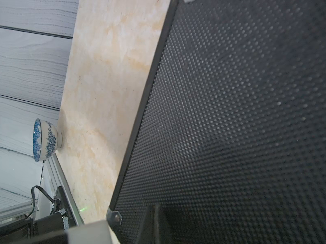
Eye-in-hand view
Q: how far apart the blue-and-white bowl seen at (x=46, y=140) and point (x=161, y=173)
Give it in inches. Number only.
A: 14.9
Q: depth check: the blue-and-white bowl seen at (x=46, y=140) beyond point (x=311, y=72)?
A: yes
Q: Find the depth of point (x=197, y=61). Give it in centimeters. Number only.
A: 7.9
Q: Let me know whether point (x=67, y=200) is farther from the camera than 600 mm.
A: no
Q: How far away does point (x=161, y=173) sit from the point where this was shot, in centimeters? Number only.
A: 9.8
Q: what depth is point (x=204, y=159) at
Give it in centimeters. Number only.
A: 8.0
